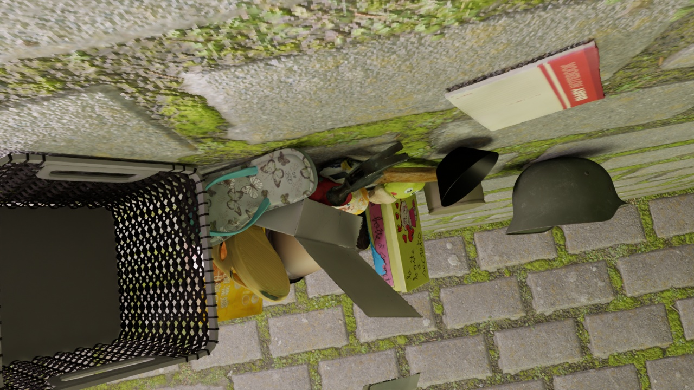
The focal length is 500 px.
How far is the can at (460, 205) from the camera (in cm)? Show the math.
Endpoints: (425, 198), (483, 191)
Physical span ≈ 12.7 cm
Span in pixels = sqrt((483 - 425)^2 + (198 - 191)^2) = 58 px
Distance from the camera = focal length * physical span / span in pixels = 500 * 12.7 / 58 = 109.5 cm
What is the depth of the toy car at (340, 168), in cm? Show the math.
Endpoints: (319, 174), (361, 161)
Physical span ≈ 7.0 cm
Span in pixels = sqrt((361 - 319)^2 + (174 - 161)^2) = 44 px
Distance from the camera = focal length * physical span / span in pixels = 500 * 7.0 / 44 = 79.5 cm
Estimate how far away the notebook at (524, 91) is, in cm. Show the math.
Endpoints: (452, 104), (598, 52)
Physical span ≈ 18.5 cm
Span in pixels = sqrt((598 - 452)^2 + (104 - 52)^2) = 155 px
Distance from the camera = focal length * physical span / span in pixels = 500 * 18.5 / 155 = 59.7 cm
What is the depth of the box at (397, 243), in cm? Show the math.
Endpoints: (390, 203), (405, 292)
Physical span ≈ 19.7 cm
Span in pixels = sqrt((405 - 390)^2 + (292 - 203)^2) = 90 px
Distance from the camera = focal length * physical span / span in pixels = 500 * 19.7 / 90 = 109.4 cm
